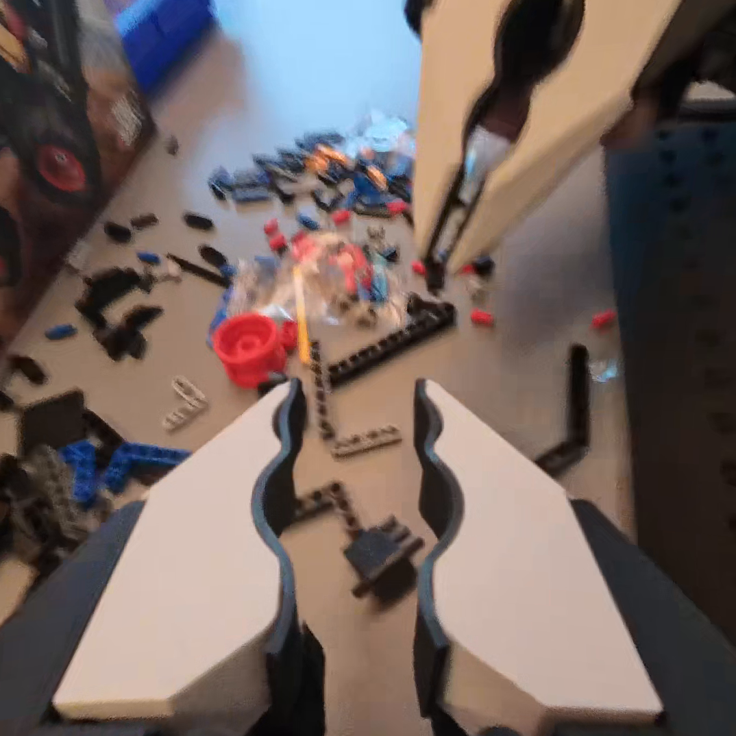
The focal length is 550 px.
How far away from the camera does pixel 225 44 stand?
1.757 ft

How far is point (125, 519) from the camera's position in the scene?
0.086 meters

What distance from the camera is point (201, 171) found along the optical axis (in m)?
0.401

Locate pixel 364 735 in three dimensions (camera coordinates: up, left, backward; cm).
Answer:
(-11.9, 0.1, -16.2)

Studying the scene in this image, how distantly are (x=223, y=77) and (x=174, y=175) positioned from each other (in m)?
0.140

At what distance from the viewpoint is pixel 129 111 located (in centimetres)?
40.9

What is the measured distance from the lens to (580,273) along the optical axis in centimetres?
29.1

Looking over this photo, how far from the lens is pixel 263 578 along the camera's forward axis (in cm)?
7.5

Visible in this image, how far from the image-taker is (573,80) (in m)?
0.162

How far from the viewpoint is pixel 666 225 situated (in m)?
0.279

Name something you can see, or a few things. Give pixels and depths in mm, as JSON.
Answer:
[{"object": "short black assembly", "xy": [377, 552], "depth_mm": 193}, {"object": "red hub", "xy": [246, 349], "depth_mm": 267}]

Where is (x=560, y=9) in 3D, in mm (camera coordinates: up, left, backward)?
(113, -62, -199)

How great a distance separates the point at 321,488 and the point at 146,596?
0.146 m

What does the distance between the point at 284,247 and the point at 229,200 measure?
7.0cm
